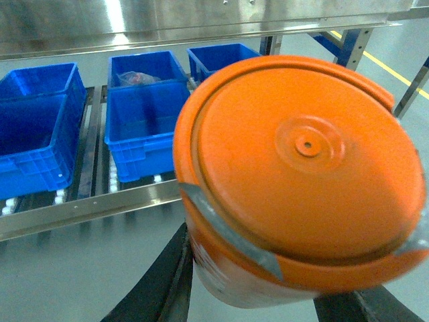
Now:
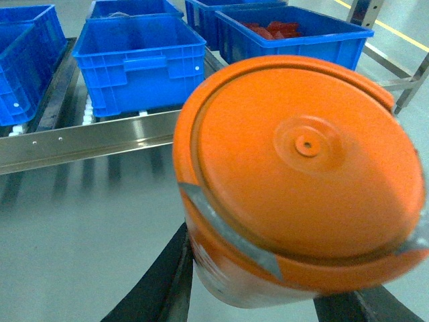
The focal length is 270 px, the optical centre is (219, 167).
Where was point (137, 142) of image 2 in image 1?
[153, 201]
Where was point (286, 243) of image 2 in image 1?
on the gripper
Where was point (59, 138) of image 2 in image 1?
[94, 202]
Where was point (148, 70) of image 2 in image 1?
[162, 147]
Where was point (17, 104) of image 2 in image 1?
[60, 175]
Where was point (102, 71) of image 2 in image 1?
[127, 151]
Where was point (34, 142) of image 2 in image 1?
[75, 206]
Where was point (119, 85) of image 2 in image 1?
[139, 160]
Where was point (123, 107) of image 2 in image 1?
[141, 173]
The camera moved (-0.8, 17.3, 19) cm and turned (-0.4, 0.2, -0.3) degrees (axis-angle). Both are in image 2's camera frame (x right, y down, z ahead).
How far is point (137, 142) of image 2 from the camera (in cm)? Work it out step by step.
Match in image 1: (153, 201)
Lens distortion: small
Corrected for the turn = (153, 201) rotated by (0.4, -0.2, 0.3) degrees = (152, 199)
Disparity in y = 199 - 142 = 57 px
Pixels from centre = 199 - 167 = 32 px
Depth = (focal length * move down - pixels from centre * move ahead) / disparity = (270 * 17.3 - 32 * 19) / 57 = (4671 - 608) / 57 = 4063 / 57 = 71.3 cm
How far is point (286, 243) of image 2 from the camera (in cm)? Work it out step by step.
Match in image 1: it moves with the camera, so can't triangulate
Depth ~ 6.4 cm
